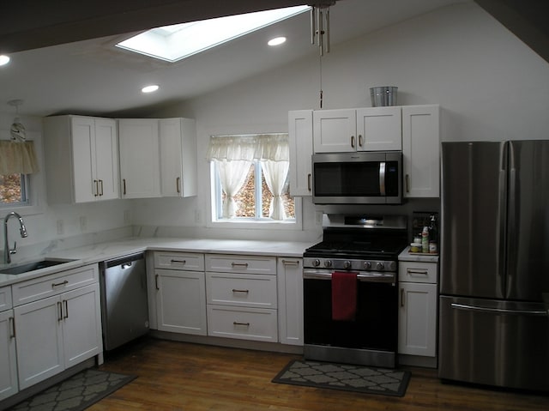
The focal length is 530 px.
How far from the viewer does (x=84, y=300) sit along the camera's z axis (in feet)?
13.4

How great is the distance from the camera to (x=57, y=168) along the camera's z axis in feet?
14.5

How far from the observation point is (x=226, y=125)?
505 cm

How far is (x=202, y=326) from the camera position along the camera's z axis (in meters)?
4.69

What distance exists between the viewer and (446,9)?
14.0ft

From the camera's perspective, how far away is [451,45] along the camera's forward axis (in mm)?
4293

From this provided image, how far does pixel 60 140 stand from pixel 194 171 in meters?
1.28

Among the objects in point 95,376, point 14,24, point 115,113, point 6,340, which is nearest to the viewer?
point 14,24

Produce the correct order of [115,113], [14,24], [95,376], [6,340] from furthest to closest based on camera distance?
[115,113] → [95,376] → [6,340] → [14,24]

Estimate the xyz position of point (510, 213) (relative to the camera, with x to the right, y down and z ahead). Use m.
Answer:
(1.60, 0.05, 3.59)

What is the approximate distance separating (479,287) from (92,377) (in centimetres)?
295

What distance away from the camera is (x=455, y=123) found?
4312 millimetres

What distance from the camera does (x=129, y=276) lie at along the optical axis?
459 centimetres

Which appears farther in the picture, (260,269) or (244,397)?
(260,269)

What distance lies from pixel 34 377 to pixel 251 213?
7.74ft

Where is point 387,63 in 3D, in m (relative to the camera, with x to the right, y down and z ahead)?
(0.96, -1.21, 4.49)

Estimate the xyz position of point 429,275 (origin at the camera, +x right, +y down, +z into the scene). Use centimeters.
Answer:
(115, 52, 394)

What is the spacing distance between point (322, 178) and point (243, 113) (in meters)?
1.15

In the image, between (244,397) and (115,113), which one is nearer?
(244,397)

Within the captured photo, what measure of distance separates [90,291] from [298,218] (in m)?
1.89

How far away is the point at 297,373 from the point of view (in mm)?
4039

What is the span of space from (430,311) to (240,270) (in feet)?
5.18
